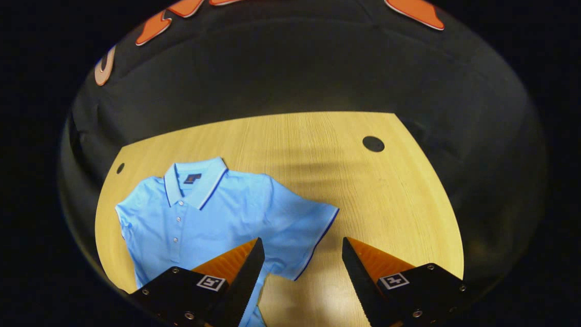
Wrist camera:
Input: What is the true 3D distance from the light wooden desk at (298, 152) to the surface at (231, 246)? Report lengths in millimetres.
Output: roughly 235 millimetres
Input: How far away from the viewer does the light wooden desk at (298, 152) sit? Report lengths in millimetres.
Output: roughly 334 millimetres
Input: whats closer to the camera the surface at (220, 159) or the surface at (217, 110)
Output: the surface at (220, 159)
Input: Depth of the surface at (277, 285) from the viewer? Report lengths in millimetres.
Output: roughly 168 millimetres
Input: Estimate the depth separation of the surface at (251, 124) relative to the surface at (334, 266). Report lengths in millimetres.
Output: roughly 226 millimetres
